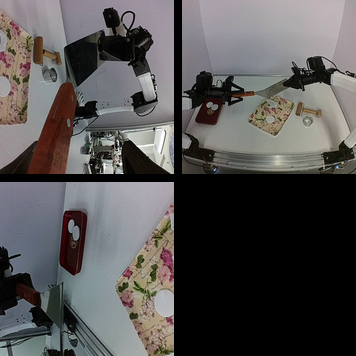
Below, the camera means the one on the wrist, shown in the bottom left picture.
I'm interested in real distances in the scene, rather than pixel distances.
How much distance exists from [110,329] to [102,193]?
1.339ft

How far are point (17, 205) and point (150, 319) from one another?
63.8 cm

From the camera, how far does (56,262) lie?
30.93 inches

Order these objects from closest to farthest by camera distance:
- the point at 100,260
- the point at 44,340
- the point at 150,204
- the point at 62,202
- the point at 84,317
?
the point at 150,204, the point at 100,260, the point at 84,317, the point at 62,202, the point at 44,340

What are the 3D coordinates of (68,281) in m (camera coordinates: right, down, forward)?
(-0.079, 0.053, 0.673)

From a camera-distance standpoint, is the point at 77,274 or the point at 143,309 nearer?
the point at 143,309

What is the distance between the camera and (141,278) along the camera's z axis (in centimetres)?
34.2

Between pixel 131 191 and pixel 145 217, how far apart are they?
82 mm

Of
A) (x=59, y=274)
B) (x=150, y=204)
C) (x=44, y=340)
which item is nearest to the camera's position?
(x=150, y=204)

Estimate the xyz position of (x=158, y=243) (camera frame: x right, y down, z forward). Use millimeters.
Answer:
(148, -52, 300)

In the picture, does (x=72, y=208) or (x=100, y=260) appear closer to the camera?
(x=100, y=260)

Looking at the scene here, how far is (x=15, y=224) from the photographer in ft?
2.016

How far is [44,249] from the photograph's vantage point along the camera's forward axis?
0.728 meters

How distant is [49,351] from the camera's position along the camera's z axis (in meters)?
0.884

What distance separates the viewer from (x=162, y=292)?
29.0cm

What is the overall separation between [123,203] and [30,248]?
1.577ft

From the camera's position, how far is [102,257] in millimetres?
468

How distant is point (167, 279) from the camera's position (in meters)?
0.283

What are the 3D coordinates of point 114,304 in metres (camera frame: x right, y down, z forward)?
(0.077, 0.100, 0.429)

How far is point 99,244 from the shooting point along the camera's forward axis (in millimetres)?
474

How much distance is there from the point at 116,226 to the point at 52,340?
776 mm

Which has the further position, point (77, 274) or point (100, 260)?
point (77, 274)

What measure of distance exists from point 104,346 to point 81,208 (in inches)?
19.12
